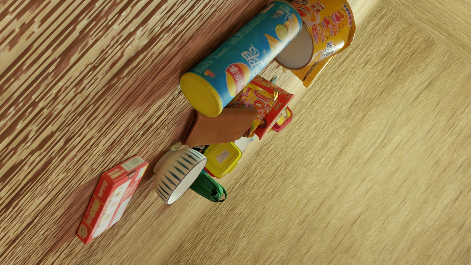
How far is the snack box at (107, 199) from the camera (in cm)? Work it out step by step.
Opposite edges: (132, 156), (86, 244)
Physical span ≈ 15.3 cm
Apparent span = √((132 - 86)² + (244 - 156)²) = 99 px
Focal length ≈ 340 px
Depth = focal length · physical span / apparent span = 340 · 15.3 / 99 = 52.5 cm
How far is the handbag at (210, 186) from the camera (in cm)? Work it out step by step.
Opposite edges: (196, 178), (224, 200)
Physical span ≈ 11.8 cm
Apparent span = √((224 - 196)² + (200 - 178)²) = 36 px
Depth = focal length · physical span / apparent span = 340 · 11.8 / 36 = 111.4 cm
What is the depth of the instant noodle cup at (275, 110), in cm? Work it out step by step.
Opposite edges: (291, 93), (258, 139)
Physical span ≈ 13.6 cm
Apparent span = √((291 - 258)² + (139 - 93)²) = 57 px
Depth = focal length · physical span / apparent span = 340 · 13.6 / 57 = 81.1 cm
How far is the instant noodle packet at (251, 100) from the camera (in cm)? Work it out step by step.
Opposite edges: (277, 91), (242, 135)
Physical span ≈ 12.1 cm
Apparent span = √((277 - 242)² + (135 - 91)²) = 56 px
Depth = focal length · physical span / apparent span = 340 · 12.1 / 56 = 73.5 cm
